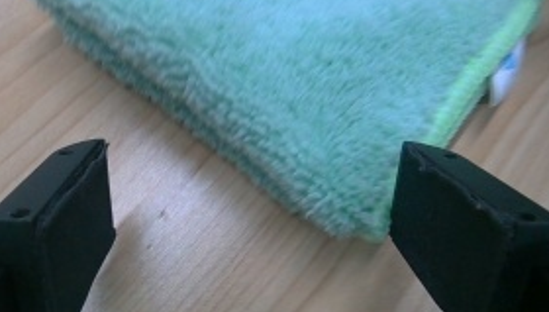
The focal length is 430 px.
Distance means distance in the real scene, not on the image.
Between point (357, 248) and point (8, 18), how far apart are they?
0.14 meters

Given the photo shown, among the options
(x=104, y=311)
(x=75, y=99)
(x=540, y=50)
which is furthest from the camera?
(x=540, y=50)

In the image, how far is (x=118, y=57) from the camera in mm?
127

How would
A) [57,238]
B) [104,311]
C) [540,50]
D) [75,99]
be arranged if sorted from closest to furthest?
[57,238]
[104,311]
[75,99]
[540,50]

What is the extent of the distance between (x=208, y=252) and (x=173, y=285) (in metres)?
0.01

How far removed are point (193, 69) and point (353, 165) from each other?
5.2 cm

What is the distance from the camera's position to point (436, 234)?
0.09 meters

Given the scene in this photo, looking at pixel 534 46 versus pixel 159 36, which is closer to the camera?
pixel 159 36

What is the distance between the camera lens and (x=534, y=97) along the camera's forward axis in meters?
0.16

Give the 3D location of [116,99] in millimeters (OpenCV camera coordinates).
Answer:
(-50, -18, 130)

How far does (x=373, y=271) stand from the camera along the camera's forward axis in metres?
0.12

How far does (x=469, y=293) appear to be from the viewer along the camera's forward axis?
3.05 inches

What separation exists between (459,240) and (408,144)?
0.080 feet

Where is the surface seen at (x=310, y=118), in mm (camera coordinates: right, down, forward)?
(9, -9, 109)

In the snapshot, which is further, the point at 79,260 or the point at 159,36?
the point at 159,36

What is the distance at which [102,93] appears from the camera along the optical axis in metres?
0.13

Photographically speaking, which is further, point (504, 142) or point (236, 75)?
point (504, 142)

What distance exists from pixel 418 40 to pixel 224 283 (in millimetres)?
89

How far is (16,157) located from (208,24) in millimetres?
69

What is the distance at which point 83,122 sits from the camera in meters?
0.12

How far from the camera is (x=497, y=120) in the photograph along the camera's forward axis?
0.492 ft

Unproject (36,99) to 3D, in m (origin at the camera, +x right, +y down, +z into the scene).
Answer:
(-0.074, -0.018, 0.126)

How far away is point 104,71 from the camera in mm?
134
